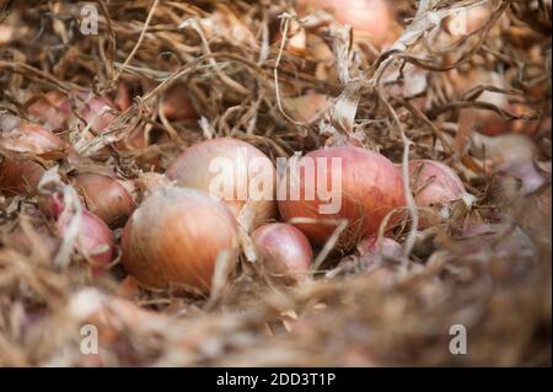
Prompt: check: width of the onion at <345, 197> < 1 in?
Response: no

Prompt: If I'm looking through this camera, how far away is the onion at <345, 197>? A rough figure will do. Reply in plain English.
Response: From the look of it, the onion at <345, 197> is 29 in from the camera.

